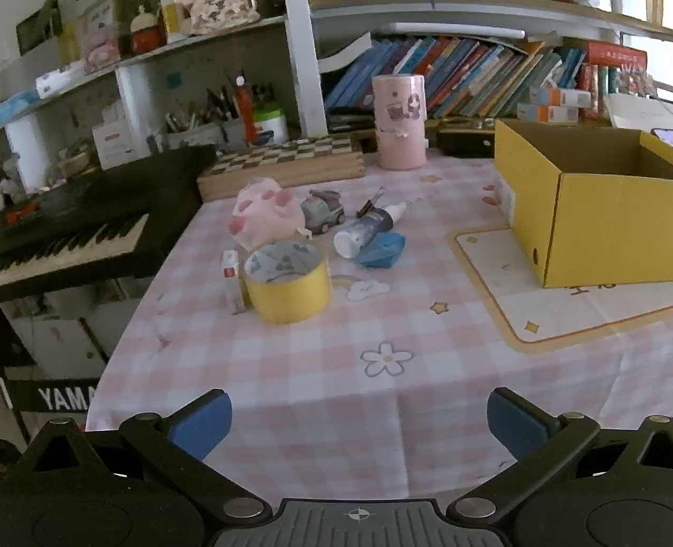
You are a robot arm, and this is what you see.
- Give a pixel on the small grey toy truck, and its distance along the optical axis in m.
- x=322, y=210, 0.484 m
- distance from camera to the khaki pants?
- I can't find the khaki pants in this picture.
- Could you estimate how far the pink cylinder is from the camera?
- Along the camera's viewing axis, the pink cylinder is 0.612 m out.
